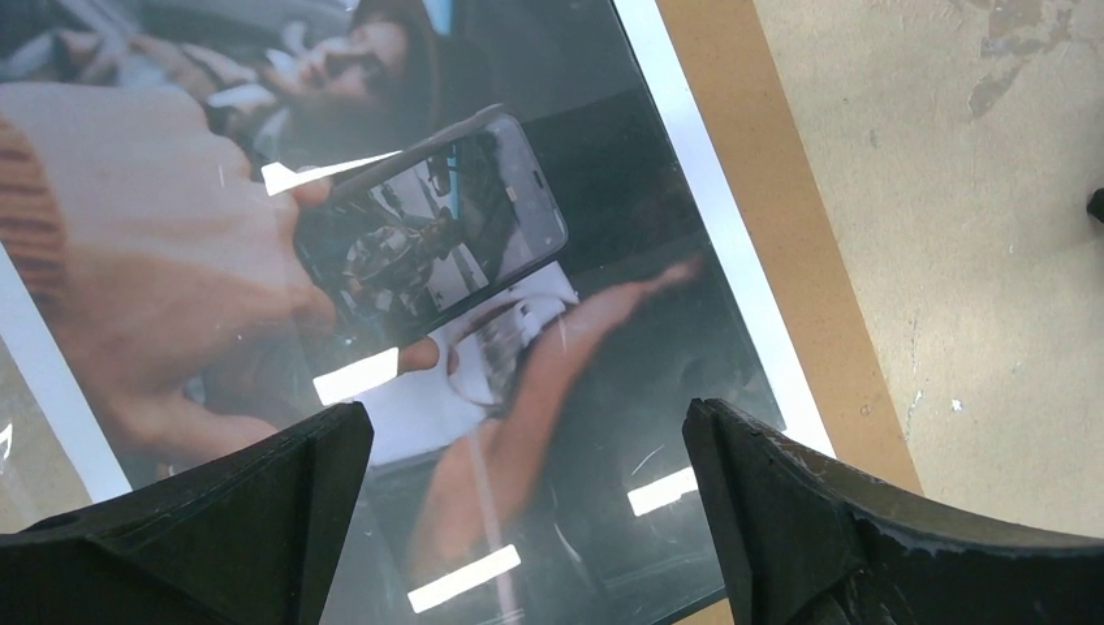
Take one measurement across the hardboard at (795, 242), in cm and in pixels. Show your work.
Real span ≈ 3.7 cm
Edges: (759, 257), (831, 229)
Apparent span = √((831 - 759)² + (257 - 229)²) = 77 px
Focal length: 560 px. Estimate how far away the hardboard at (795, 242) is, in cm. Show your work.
Depth = focal length × real span / apparent span = 560 × 3.7 / 77 = 26.9 cm
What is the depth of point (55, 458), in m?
0.226
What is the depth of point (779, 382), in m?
0.258
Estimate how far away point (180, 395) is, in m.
0.229
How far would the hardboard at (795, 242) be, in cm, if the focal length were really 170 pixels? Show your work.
Depth = focal length × real span / apparent span = 170 × 3.7 / 77 = 8.2 cm
